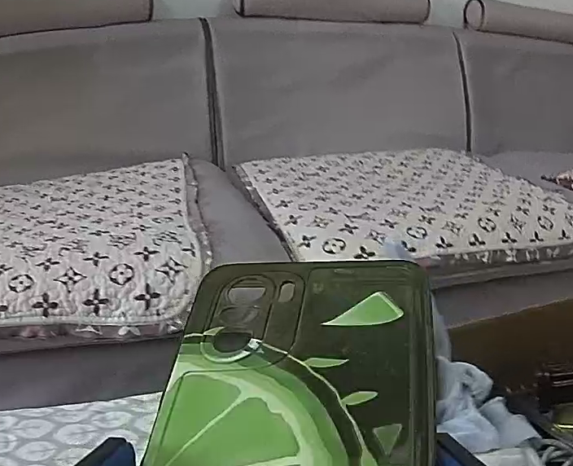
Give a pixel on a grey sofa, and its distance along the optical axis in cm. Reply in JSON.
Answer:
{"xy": [262, 124], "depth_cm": 117.5}

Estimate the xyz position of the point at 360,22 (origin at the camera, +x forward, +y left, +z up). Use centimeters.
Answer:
(122.7, -15.6, 44.7)

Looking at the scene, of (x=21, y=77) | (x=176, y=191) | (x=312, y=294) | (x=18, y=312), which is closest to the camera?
(x=312, y=294)

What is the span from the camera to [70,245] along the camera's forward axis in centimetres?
65.0

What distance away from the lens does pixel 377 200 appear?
0.838 metres

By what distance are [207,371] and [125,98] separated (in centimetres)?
104.8

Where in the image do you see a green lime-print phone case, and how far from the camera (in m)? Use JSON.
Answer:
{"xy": [286, 433], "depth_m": 0.110}

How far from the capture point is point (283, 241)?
2.507 ft

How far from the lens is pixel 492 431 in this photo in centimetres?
20.8

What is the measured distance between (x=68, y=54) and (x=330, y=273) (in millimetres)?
1047

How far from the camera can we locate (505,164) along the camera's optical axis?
1.138 meters

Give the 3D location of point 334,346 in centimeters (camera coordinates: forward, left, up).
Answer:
(12.4, -1.0, -2.3)

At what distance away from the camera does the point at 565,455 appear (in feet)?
0.716

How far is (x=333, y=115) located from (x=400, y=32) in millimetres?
245

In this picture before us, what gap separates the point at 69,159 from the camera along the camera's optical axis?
1083mm

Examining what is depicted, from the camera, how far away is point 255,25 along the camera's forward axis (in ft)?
3.773

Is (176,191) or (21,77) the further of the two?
(21,77)

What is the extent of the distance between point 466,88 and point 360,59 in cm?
26.6
